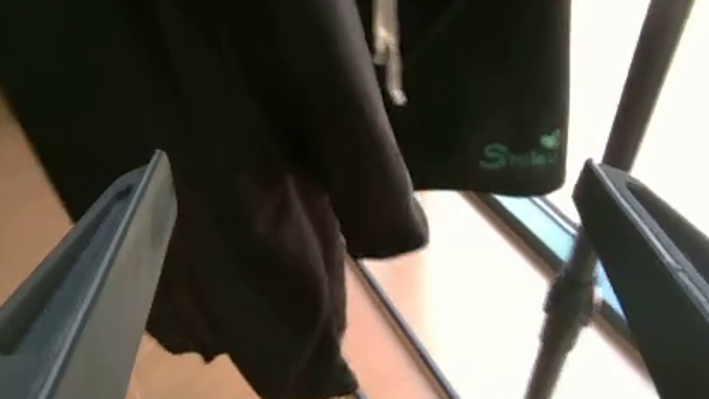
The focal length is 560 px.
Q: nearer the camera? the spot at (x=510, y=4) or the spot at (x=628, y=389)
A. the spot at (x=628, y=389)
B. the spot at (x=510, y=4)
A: B
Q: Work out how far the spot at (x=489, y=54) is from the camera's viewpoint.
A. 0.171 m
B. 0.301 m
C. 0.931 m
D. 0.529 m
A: D
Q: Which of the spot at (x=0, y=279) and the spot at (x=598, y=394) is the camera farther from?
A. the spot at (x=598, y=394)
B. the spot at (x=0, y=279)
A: B
